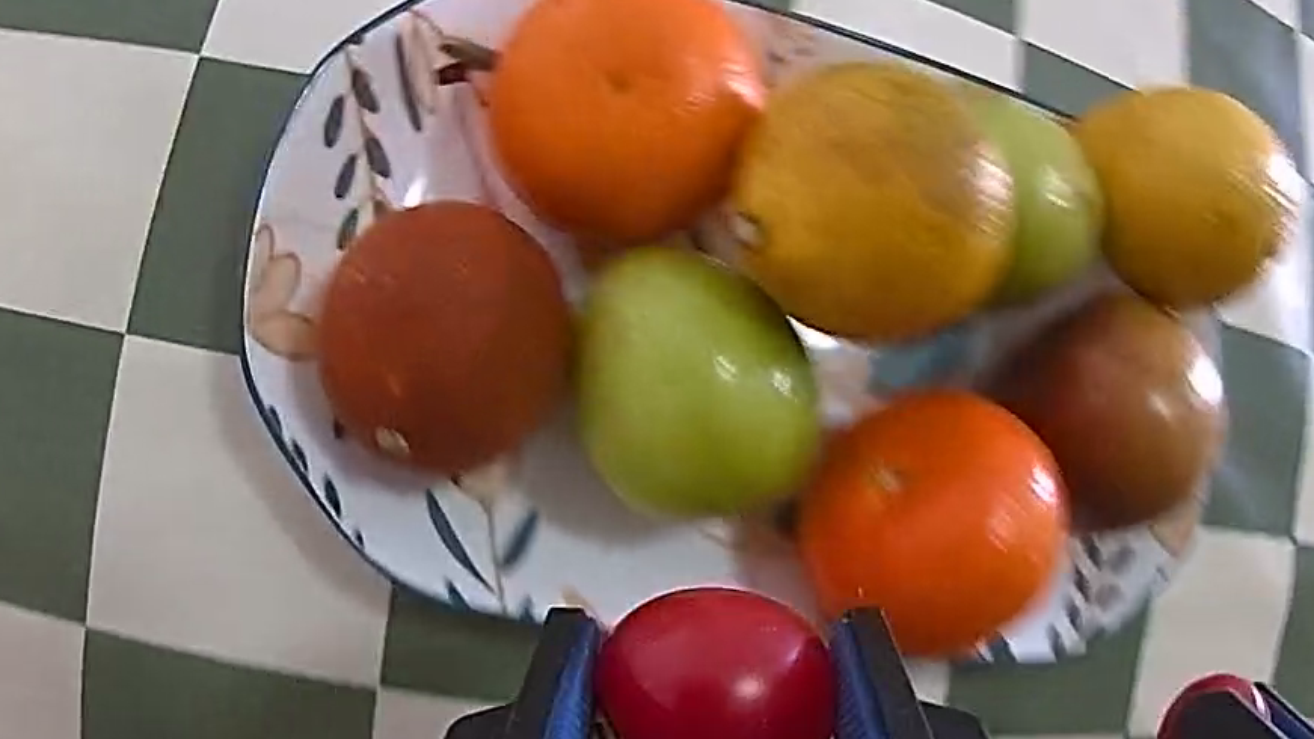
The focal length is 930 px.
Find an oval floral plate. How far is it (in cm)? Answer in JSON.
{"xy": [527, 534], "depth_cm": 21.0}
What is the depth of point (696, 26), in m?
0.185
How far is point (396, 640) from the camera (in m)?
0.213
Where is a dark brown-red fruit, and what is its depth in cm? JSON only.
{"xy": [442, 309], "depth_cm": 16.5}
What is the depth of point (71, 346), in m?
0.192
